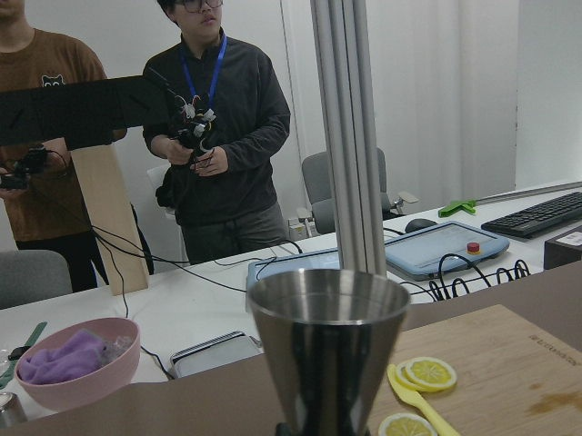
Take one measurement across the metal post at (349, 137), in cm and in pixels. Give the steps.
True span ≈ 6.5 cm
Endpoints: (327, 139), (375, 135)
Span in pixels = sqrt((375 - 327)^2 + (139 - 135)^2) = 48 px
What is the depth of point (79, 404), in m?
0.637
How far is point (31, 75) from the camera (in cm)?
133.0
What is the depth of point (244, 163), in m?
1.396
